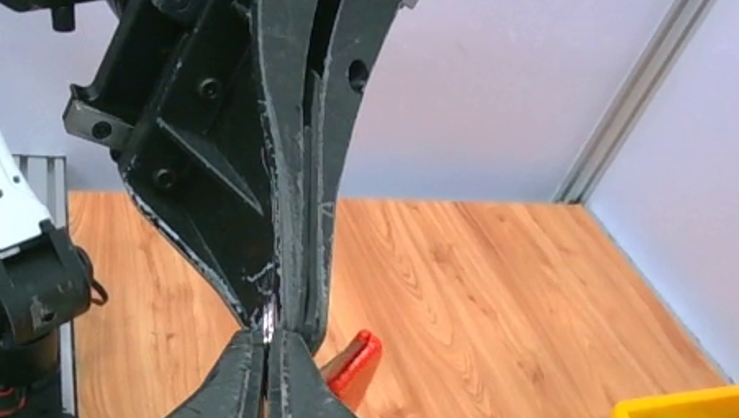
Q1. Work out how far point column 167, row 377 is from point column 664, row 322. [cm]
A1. 60.9 cm

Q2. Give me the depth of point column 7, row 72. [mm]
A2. 703 mm

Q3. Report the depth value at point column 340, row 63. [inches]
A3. 7.6 in

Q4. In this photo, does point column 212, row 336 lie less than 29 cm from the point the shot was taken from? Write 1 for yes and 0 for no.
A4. 0

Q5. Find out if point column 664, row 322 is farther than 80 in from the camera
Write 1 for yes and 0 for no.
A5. 0

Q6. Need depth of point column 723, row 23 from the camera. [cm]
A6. 90.8 cm

